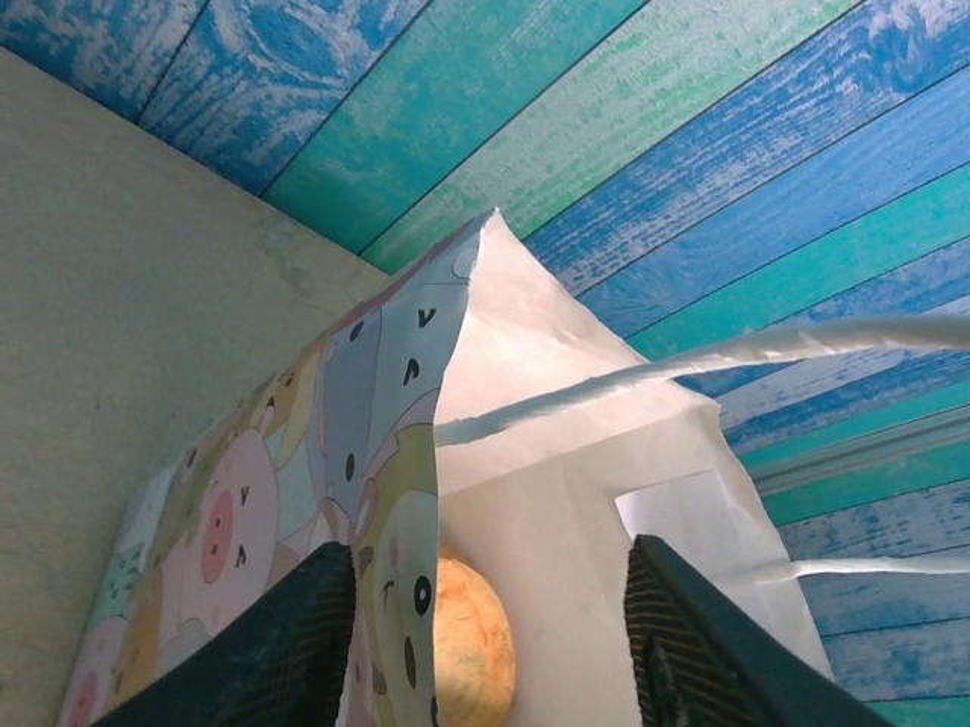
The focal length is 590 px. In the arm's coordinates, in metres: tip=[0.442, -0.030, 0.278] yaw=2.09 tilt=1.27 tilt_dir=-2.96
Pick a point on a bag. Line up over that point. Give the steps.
Bag: at (396, 446)
Spot straight below the gripper: (29, 719)
Gap right in the picture ≈ -0.014 m (measured in the arm's xy plane; from this camera angle, the point appears right of the landing spot)
Gap up in the picture ≈ 0.023 m
Picture right, in the arm's axes = (cos(yaw), sin(yaw)) = (cos(2.09), sin(2.09)) = (-0.496, 0.868)
Picture up, in the arm's axes = (-sin(yaw), cos(yaw)) = (-0.868, -0.496)
Move = gap right * picture right + gap up * picture up = -0.014 * (-0.496, 0.868) + 0.023 * (-0.868, -0.496) = (-0.013, -0.024) m
New position = tip + move = (0.442, -0.030) + (-0.013, -0.024) = (0.429, -0.054) m
Length of the move = sqrt((-0.013)^2 + (-0.024)^2) = 0.027 m
Lined up before the move (within 0.02 m)? 0.027 >= 0.02, so no
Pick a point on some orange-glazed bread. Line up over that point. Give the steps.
Orange-glazed bread: at (473, 635)
Spot straight below the gripper: (29, 719)
Gap right in the picture ≈ 0.107 m
Gap up in the picture ≈ 0.025 m
Picture right, in the arm's axes = (cos(yaw), sin(yaw)) = (cos(2.09), sin(2.09)) = (-0.496, 0.868)
Picture up, in the arm's axes = (-sin(yaw), cos(yaw)) = (-0.868, -0.496)
Move = gap right * picture right + gap up * picture up = 0.107 * (-0.496, 0.868) + 0.025 * (-0.868, -0.496) = (-0.075, 0.080) m
New position = tip + move = (0.442, -0.030) + (-0.075, 0.080) = (0.367, 0.050) m
Length of the move = sqrt((-0.075)^2 + 0.080^2) = 0.110 m
Lined up before the move (within 0.02 m)? 0.110 >= 0.02, so no
